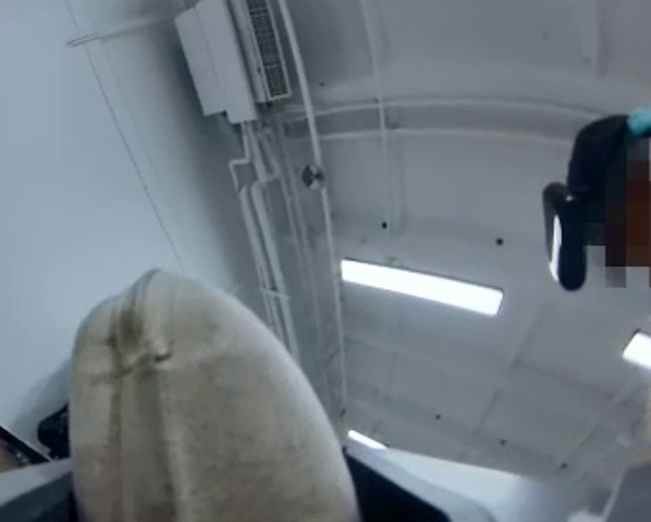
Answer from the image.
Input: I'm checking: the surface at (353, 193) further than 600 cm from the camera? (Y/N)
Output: N
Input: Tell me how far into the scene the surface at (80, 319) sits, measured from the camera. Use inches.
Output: about 57.7 in
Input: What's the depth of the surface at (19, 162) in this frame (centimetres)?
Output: about 106.0 cm
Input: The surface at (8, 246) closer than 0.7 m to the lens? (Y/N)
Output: N
